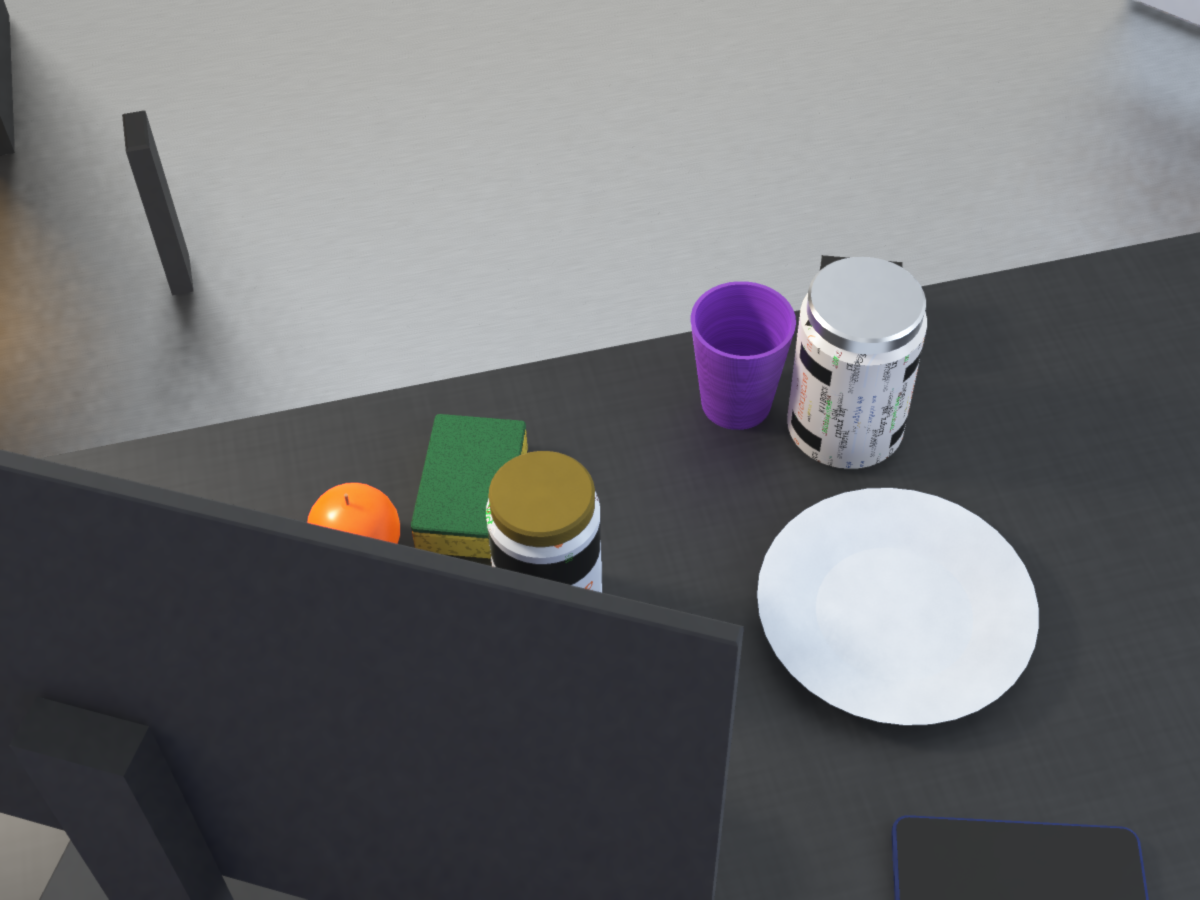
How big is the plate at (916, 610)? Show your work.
Physical span ≈ 18.0 cm
Opposite edges: (761, 568), (1034, 643)
Span in pixels = √((1034 − 761)² + (643 − 568)²) = 283 px
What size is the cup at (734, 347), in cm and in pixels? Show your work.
Physical span ≈ 10.4 cm
Opposite edges: (712, 421), (754, 283)
Span in pixels = √((754 − 712)² + (421 − 283)²) = 144 px
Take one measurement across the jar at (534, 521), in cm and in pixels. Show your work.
Physical span ≈ 6.8 cm
Opposite edges: (487, 523), (599, 520)
Span in pixels = √((599 − 487)² + (523 − 520)²) = 112 px
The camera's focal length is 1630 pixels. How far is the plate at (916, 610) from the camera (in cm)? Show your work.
Depth = focal length × physical span ÷ span in pixels = 1630 × 18.0 ÷ 283 = 103.7 cm
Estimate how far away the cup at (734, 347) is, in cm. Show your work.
Depth = focal length × physical span ÷ span in pixels = 1630 × 10.4 ÷ 144 = 117.7 cm
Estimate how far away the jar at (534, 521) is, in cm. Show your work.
Depth = focal length × physical span ÷ span in pixels = 1630 × 6.8 ÷ 112 = 99.0 cm
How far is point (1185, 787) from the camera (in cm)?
99.4
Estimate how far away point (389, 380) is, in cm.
231.5
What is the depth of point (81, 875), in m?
0.958
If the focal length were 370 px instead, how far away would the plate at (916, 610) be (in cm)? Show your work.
Depth = focal length × physical span ÷ span in pixels = 370 × 18.0 ÷ 283 = 23.5 cm
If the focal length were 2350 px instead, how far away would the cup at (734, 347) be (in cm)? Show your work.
Depth = focal length × physical span ÷ span in pixels = 2350 × 10.4 ÷ 144 = 169.7 cm
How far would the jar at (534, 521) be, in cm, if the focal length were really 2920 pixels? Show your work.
Depth = focal length × physical span ÷ span in pixels = 2920 × 6.8 ÷ 112 = 177.3 cm
